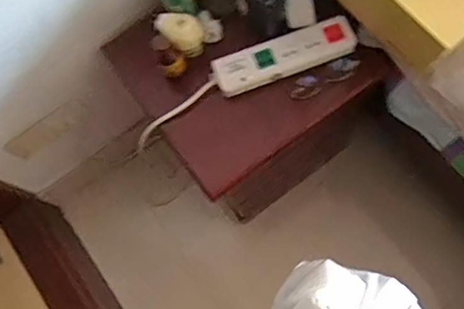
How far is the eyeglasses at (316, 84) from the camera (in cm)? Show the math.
Endpoints: (289, 94), (360, 60)
Physical size ≈ 13.9 cm
Size in pixels = sqrt((360 - 289)^2 + (94 - 60)^2) = 79 px
Focal length ≈ 480 px
Depth = focal length * physical size / size in pixels = 480 * 13.9 / 79 = 84.5 cm
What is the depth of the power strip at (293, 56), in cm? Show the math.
Endpoints: (215, 81), (353, 32)
Physical size ≈ 25.4 cm
Size in pixels = sqrt((353 - 215)^2 + (81 - 32)^2) = 146 px
Depth = focal length * physical size / size in pixels = 480 * 25.4 / 146 = 83.5 cm
